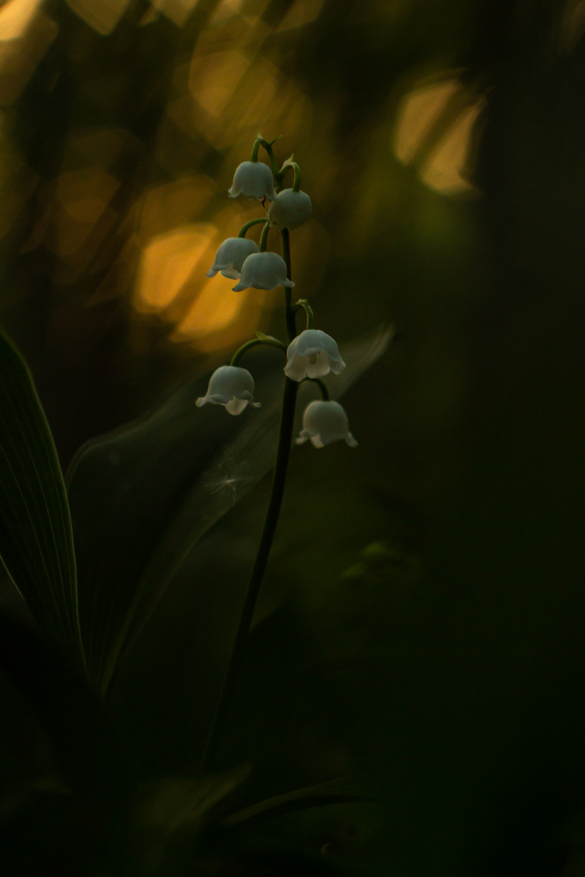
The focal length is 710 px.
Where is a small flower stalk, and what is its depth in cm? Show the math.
Position in the image: (297, 366)
Endpoints: (210, 766), (271, 143)
Size in pixels = √((271 − 210)² + (766 − 143)²) = 626 px
True size ≈ 8.6 cm
Depth = focal length × true size / size in pixels = 710 × 8.6 / 626 = 9.8 cm
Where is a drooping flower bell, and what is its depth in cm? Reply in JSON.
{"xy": [230, 390], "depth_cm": 10.3}
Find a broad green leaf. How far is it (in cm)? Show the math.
Position in the image: (170, 496)
Endpoints: (80, 623), (381, 330)
Size in pixels = √((381 − 80)² + (623 − 330)²) = 420 px
True size ≈ 6.2 cm
Depth = focal length × true size / size in pixels = 710 × 6.2 / 420 = 10.5 cm
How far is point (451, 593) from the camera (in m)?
0.03
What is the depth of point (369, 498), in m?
0.15
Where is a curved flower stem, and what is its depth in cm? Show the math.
Position in the image: (266, 536)
Endpoints: (209, 768), (288, 233)
Size in pixels = √((288 − 209)² + (768 − 233)²) = 541 px
True size ≈ 6.9 cm
Depth = focal length × true size / size in pixels = 710 × 6.9 / 541 = 9.1 cm
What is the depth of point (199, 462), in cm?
11.1
